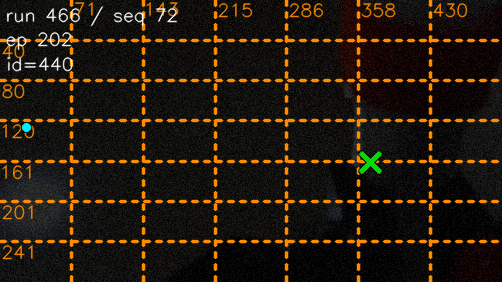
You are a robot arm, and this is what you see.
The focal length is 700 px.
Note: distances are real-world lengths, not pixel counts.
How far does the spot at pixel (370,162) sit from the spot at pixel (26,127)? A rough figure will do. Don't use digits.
Three hundred eighty-six centimetres

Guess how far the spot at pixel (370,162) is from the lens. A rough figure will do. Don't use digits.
Fifteen centimetres

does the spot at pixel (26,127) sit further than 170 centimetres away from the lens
Yes

